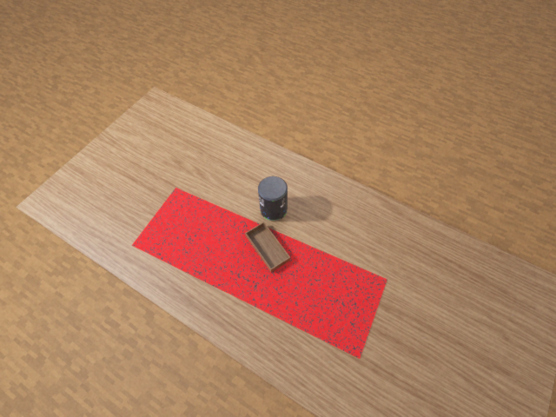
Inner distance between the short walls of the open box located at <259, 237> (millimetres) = 116 mm
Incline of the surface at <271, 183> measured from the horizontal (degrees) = 0 degrees
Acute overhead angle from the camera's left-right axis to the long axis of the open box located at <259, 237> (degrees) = 56 degrees
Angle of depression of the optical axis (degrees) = 60 degrees
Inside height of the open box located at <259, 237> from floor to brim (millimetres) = 19 mm
